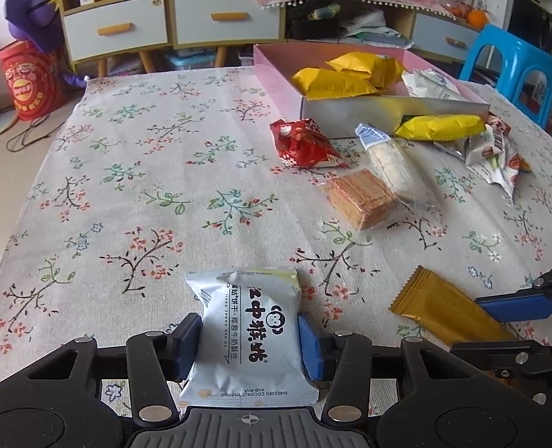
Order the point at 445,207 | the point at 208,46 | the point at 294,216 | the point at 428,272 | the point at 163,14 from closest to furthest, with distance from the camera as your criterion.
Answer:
the point at 428,272, the point at 294,216, the point at 445,207, the point at 163,14, the point at 208,46

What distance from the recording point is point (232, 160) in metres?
0.273

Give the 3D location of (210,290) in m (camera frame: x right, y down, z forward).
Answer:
(-0.032, 0.033, 0.153)

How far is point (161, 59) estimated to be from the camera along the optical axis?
106.7cm

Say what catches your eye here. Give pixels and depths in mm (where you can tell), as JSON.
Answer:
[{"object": "red packet", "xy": [305, 144], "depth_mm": 245}, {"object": "pink box", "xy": [389, 106], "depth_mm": 289}, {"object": "clear-wrapped white roll", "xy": [391, 164]}, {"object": "pale blue-white biscuit packet", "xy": [248, 332], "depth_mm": 137}]

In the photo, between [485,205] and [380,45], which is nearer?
[485,205]

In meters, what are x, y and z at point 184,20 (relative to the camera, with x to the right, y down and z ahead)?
(-0.296, -0.700, 0.916)

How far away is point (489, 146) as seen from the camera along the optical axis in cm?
24.8

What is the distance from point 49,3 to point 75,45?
22.2 cm

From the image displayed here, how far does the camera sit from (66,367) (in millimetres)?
72

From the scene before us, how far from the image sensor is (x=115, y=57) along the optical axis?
101.5 cm

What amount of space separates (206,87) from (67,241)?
0.275m

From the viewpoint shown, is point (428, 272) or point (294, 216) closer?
point (428, 272)

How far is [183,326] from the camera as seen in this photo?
0.123 m

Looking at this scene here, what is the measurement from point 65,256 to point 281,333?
157 mm

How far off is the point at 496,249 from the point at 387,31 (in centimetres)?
120.0

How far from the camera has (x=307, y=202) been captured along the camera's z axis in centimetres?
23.9

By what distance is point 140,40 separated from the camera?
0.922 metres
